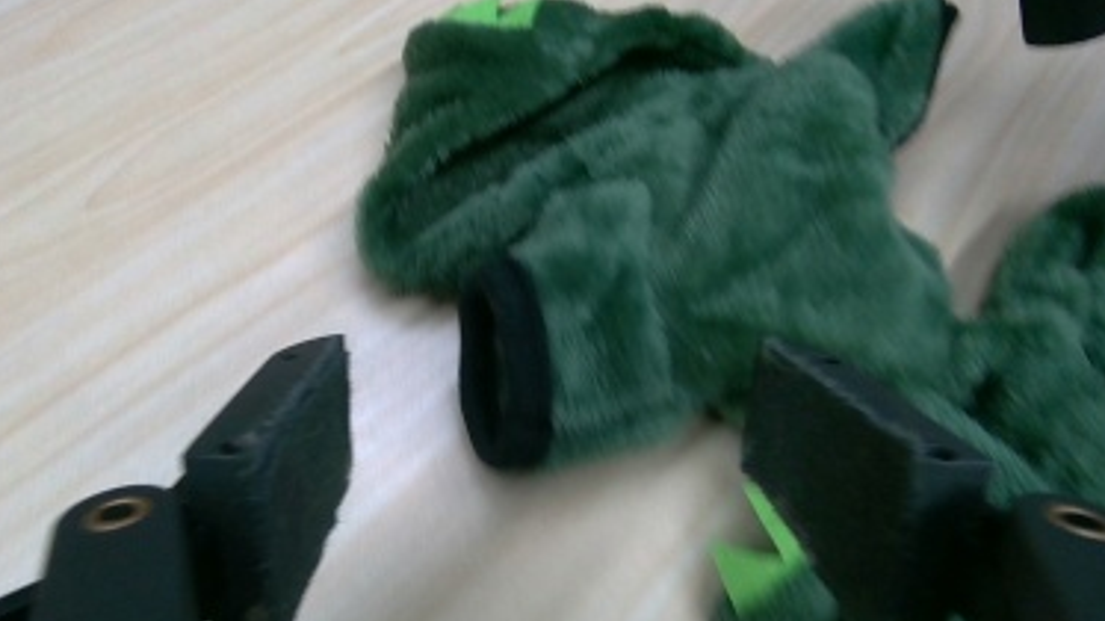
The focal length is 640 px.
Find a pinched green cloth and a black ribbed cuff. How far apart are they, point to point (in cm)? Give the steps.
Pinched green cloth: pixel (624, 193), depth ≈ 16.1 cm
Black ribbed cuff: pixel (503, 350), depth ≈ 14.7 cm
Difference across the image ≈ 5.0 cm
Depth difference = 16.1 - 14.7 = 1.4 cm
Straight-line distance = √(difference across the image² + depth difference²) = √(5.0² + 1.4²) = 5.2 cm
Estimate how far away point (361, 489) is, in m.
0.162
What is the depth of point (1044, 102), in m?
0.253
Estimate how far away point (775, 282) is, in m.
0.151
